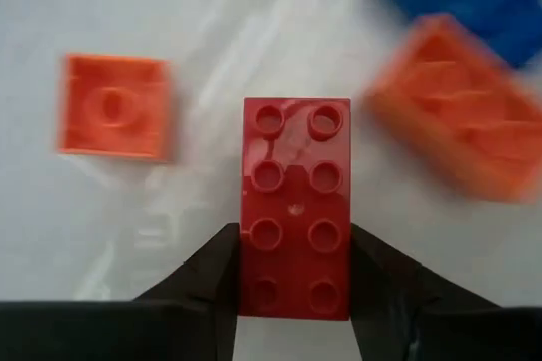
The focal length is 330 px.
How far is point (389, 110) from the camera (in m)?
0.117
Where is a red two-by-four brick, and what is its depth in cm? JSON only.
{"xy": [295, 206], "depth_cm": 9.0}
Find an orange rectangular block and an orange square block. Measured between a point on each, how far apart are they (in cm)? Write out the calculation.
Orange rectangular block: at (455, 101), depth ≈ 10.7 cm
Orange square block: at (114, 106), depth ≈ 10.3 cm
Gap across the image ≈ 11.1 cm
Depth gap = 10.7 − 10.3 = 0.4 cm
Distance = √(gap across the image² + depth gap²) = √(11.1² + 0.4²) = 11.1 cm
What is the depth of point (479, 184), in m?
0.119
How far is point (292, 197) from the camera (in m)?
0.091
